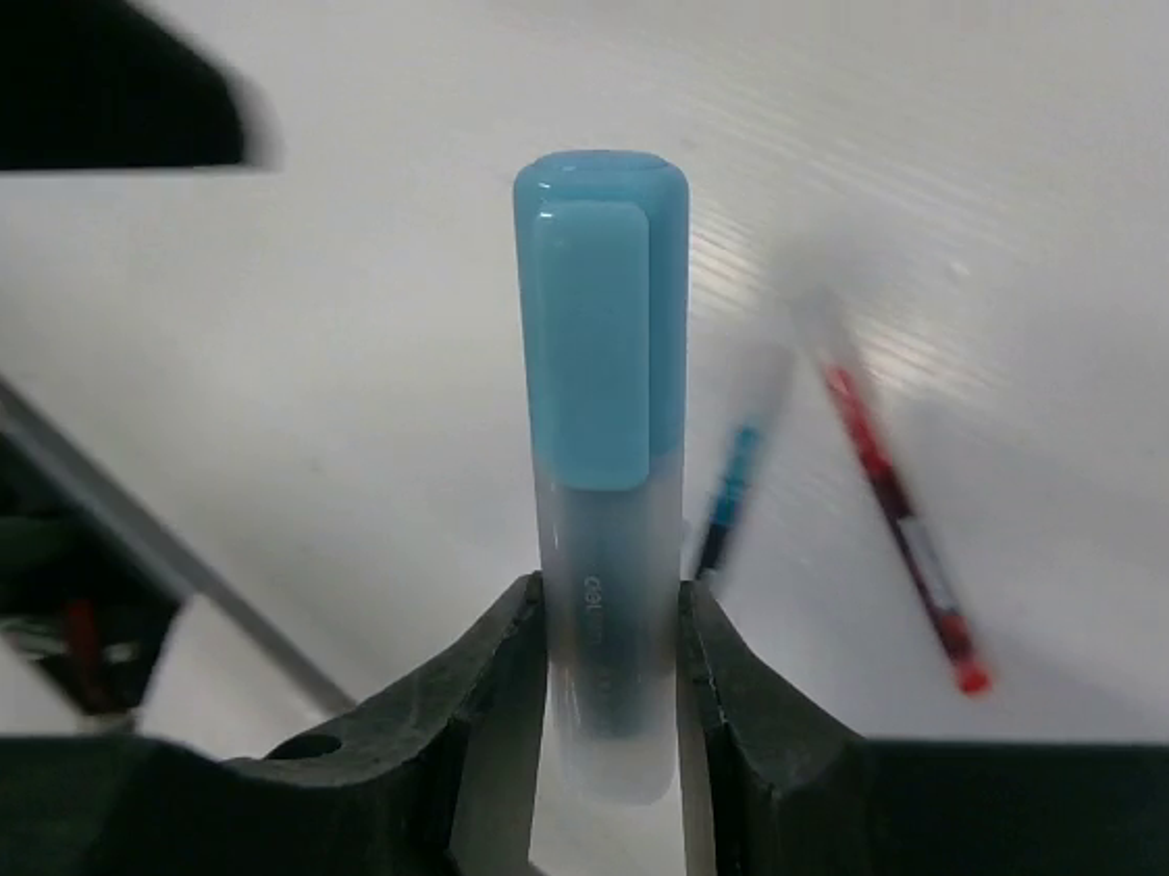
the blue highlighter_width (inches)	0.9
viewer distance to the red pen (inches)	10.7
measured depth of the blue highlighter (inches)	4.0
